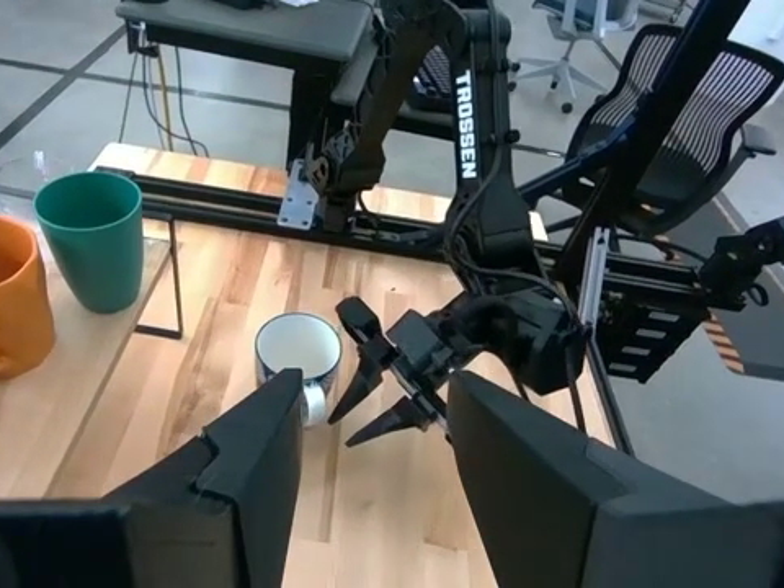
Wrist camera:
Figure out the length of the teal-green cup located at (87, 203). [m] A rough figure will do. Use a full sentence. The longest side of the teal-green cup located at (87, 203) is approximately 0.12 meters.
For this image, determine the depth of the teal-green cup located at (87, 203). [m] A rough figure will do. Use a full sentence. From the viewpoint of this photo, the teal-green cup located at (87, 203) is 0.45 meters away.
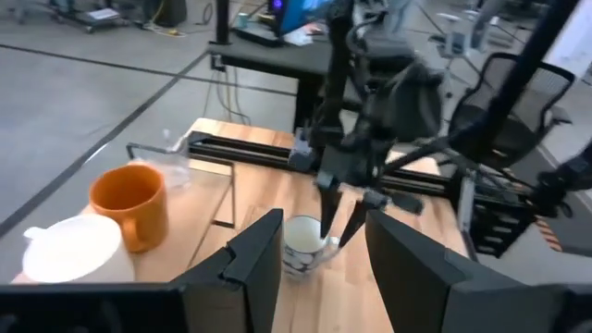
Figure out the length of the orange mug located at (128, 193). [m] A rough figure will do. Use a full sentence. The longest side of the orange mug located at (128, 193) is approximately 0.12 meters.
For this image, determine the depth of the plain white mug located at (77, 253). [m] A rough figure will do. Use a full sentence. From the viewpoint of this photo, the plain white mug located at (77, 253) is 0.31 meters away.
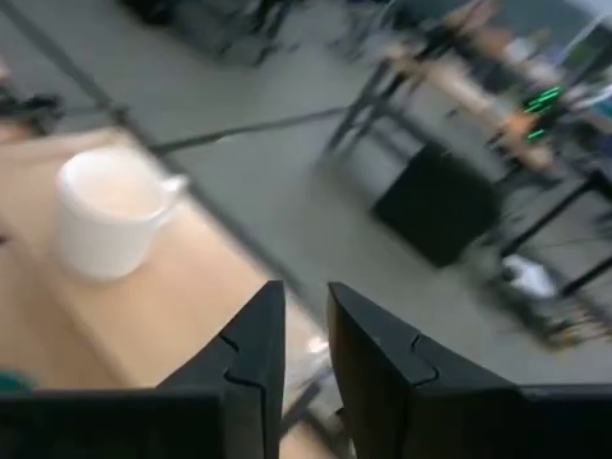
Figure out the length of the plain white mug. [m] A rough figure will do. Use a full sentence. The longest side of the plain white mug is approximately 0.12 meters.
For this image, determine the depth of the plain white mug. [m] A rough figure will do. Use a full sentence. From the viewpoint of this photo, the plain white mug is 0.34 meters away.
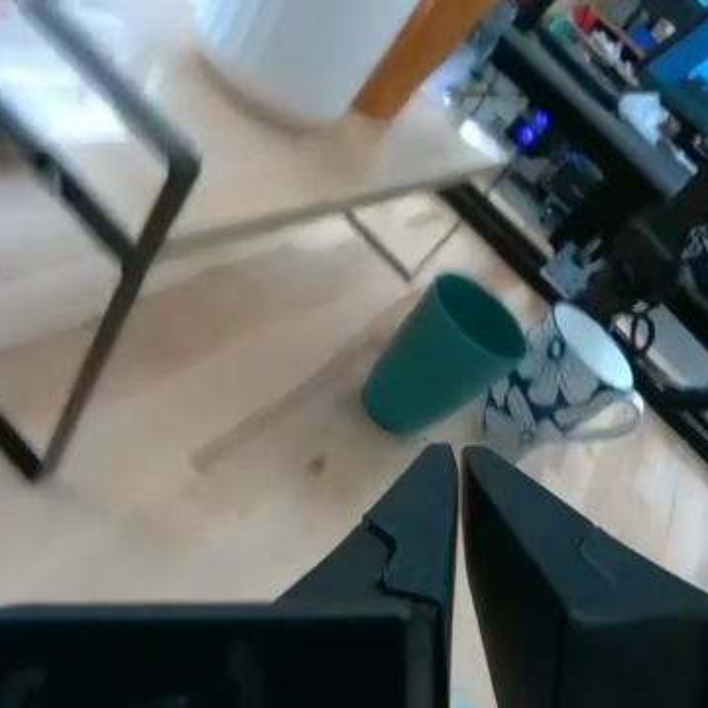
For this image, determine the depth of the teal-green cup. [m] A rough figure will do. Use a full sentence. From the viewpoint of this photo, the teal-green cup is 0.37 meters away.
